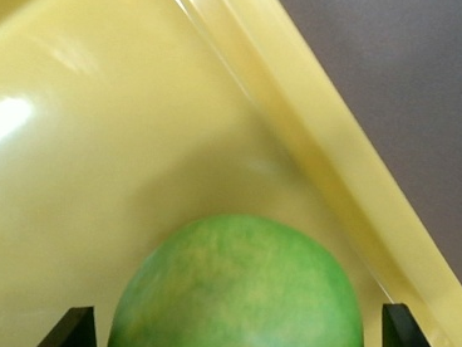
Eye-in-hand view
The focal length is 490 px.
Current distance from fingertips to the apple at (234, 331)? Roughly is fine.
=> Distance is 2in.
